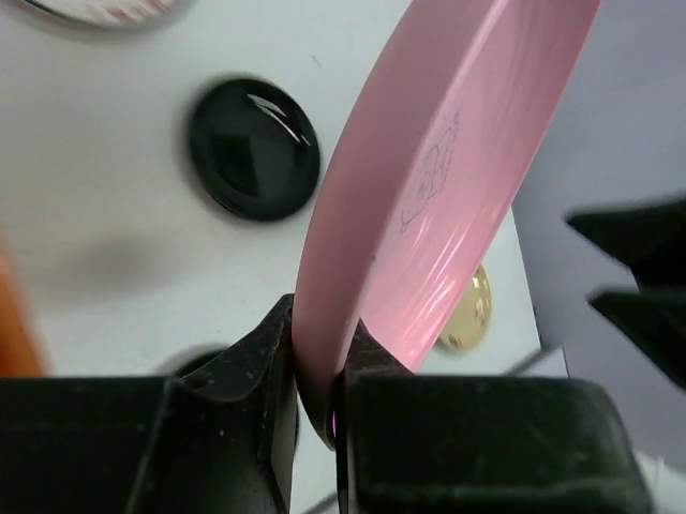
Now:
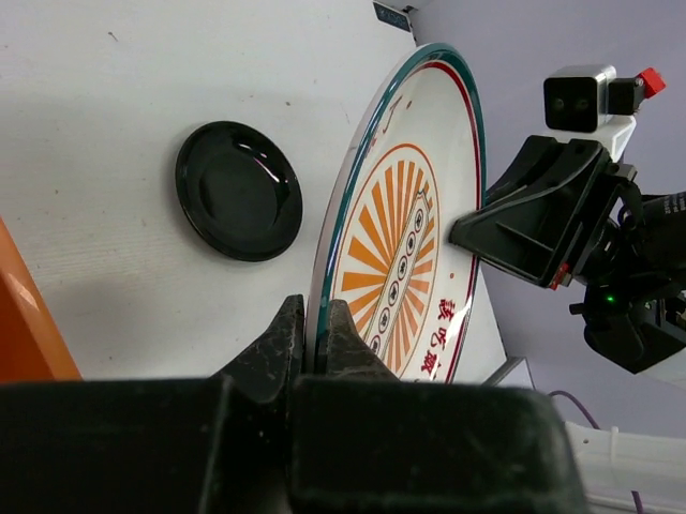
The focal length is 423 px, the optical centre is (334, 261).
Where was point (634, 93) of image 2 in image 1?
moved
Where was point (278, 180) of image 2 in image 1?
[296, 137]
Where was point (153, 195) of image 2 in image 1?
[164, 148]
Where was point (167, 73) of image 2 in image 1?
[185, 24]
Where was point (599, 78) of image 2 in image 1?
moved
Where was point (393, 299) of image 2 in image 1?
moved
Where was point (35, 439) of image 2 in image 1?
on the gripper
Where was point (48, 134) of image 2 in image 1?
[60, 82]
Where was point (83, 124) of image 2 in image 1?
[95, 73]
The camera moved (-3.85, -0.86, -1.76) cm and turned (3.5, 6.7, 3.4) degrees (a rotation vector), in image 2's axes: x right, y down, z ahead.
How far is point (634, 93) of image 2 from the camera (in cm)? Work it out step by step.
Same point in image 1: it moved, so can't triangulate
Estimated depth ≈ 27.9 cm
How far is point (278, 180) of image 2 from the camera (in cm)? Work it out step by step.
Same point in image 1: (296, 137)
Lens distortion: small
Without the rotation = (296, 137) rotated by (-3.5, -6.7, -3.4) degrees = (240, 167)
Parallax in x = 240 - 278 = -38 px
Pixels from centre = 240 - 334 = -94 px
Depth = (focal length × move right - pixels from centre × move ahead) / parallax = (423 × (-3.85) - (-94) × (-1.76)) / (-38) = (-1628.55 - 165.44) / (-38) = -1793.99 / (-38) = 47.2 cm
